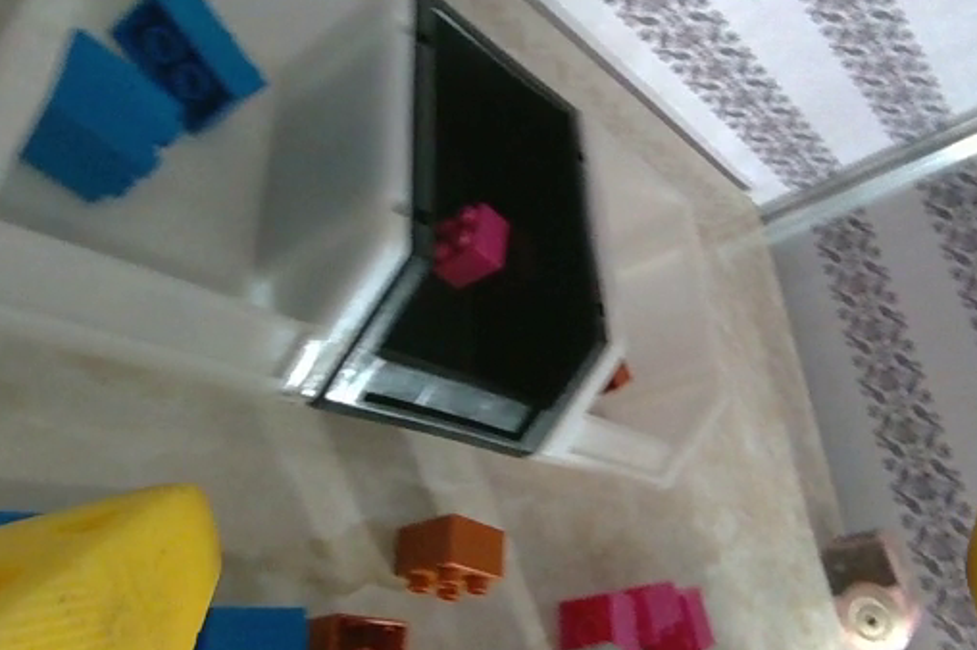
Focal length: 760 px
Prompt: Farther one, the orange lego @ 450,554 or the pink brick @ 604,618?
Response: The pink brick.

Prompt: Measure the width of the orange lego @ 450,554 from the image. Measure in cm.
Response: Probably around 4.2 centimeters.

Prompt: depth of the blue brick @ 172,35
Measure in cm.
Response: 27.6 centimeters or so.

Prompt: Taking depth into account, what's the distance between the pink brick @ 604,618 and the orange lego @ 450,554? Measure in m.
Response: It comes to 0.105 meters.

